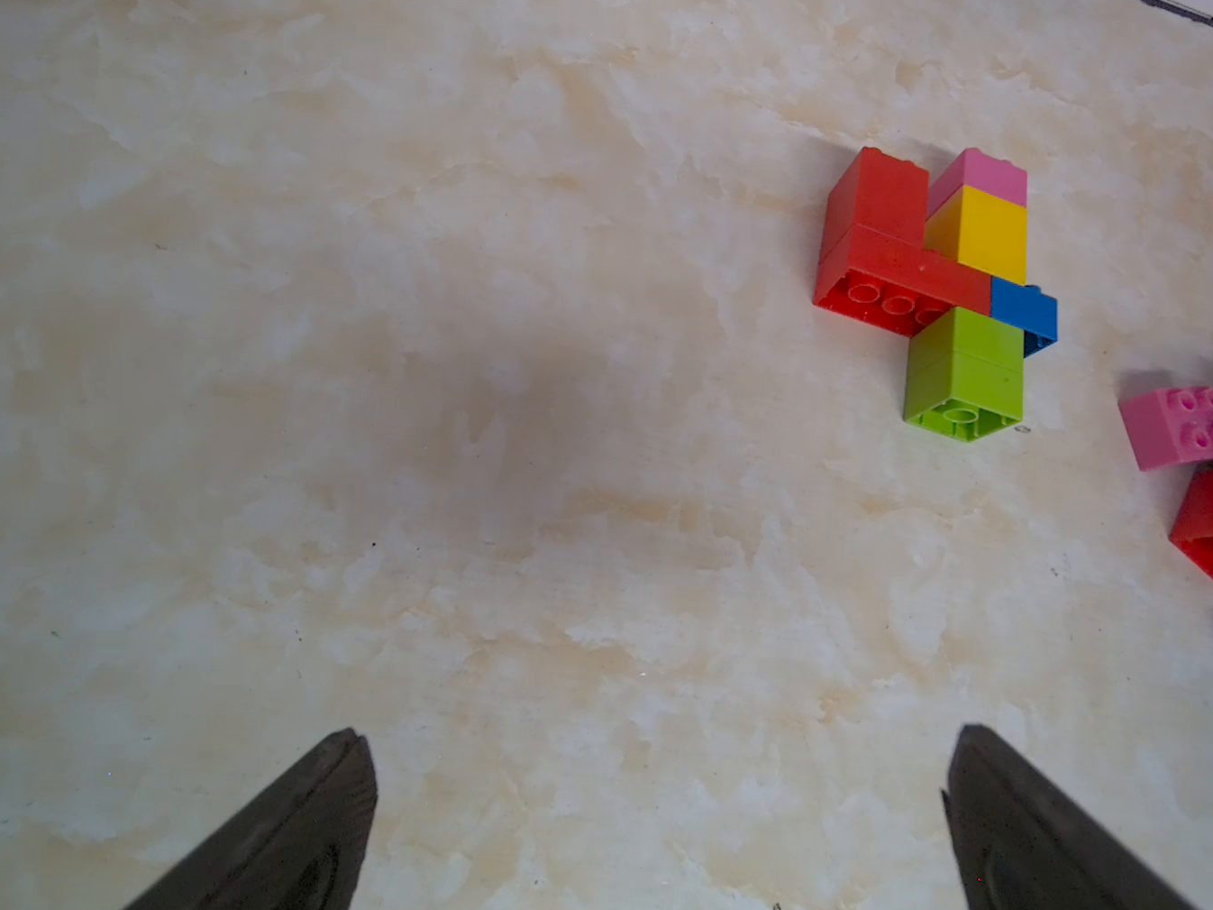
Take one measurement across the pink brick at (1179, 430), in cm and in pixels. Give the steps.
True span ≈ 3.1 cm
Edge pixels: (1172, 389), (1185, 462)
Span in pixels = √((1185 - 1172)² + (462 - 389)²) = 74 px
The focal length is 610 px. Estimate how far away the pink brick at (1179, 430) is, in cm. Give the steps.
Depth = focal length · true span / span in pixels = 610 · 3.1 / 74 = 25.6 cm
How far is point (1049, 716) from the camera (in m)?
0.24
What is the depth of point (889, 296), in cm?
25.1
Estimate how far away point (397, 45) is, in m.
0.26
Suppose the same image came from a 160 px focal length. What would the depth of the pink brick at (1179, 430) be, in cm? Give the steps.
Depth = focal length · true span / span in pixels = 160 · 3.1 / 74 = 6.7 cm
